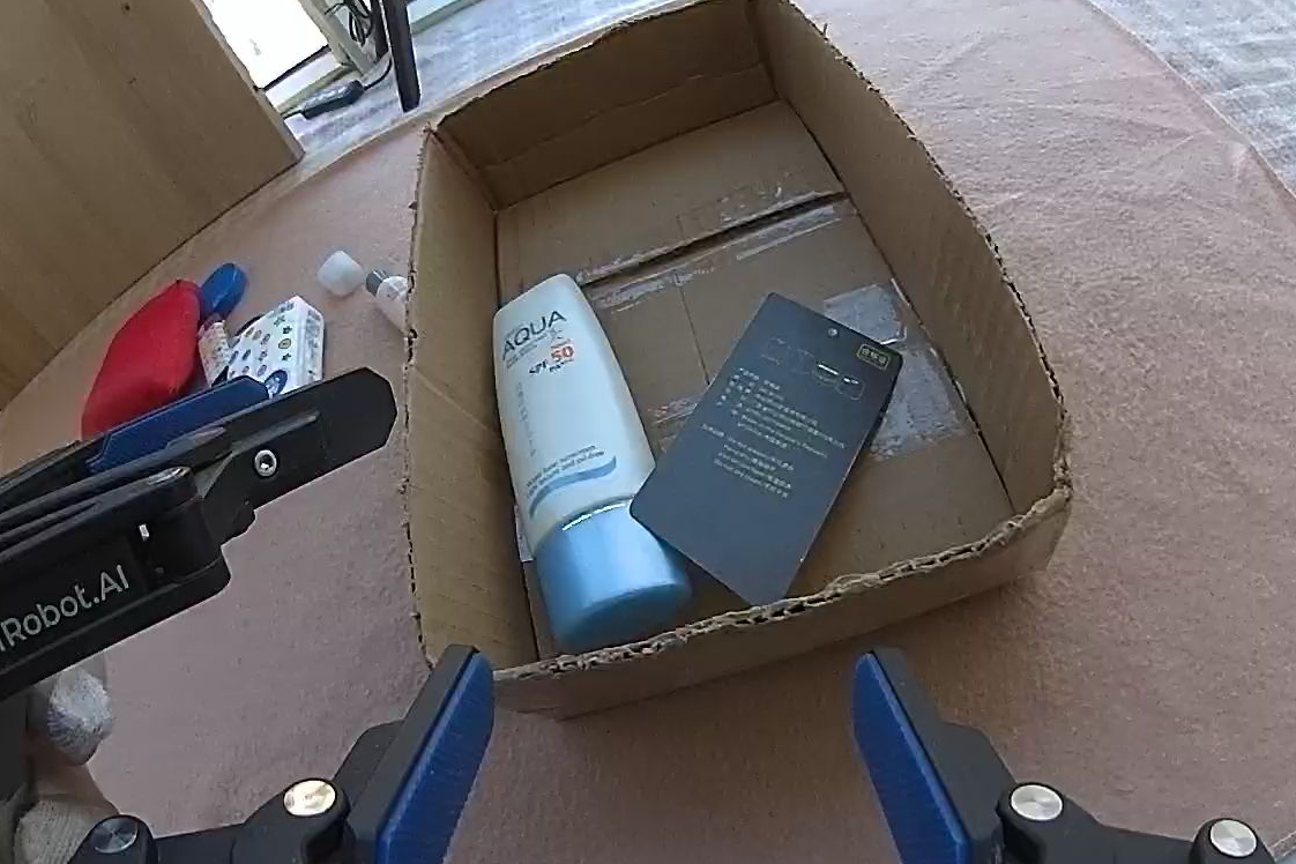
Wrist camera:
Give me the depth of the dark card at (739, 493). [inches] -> 8.0 in
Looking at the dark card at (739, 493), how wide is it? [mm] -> 49 mm
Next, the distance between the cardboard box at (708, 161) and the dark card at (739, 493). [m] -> 0.172 m
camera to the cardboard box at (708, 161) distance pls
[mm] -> 296 mm
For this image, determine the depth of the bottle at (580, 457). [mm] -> 210 mm
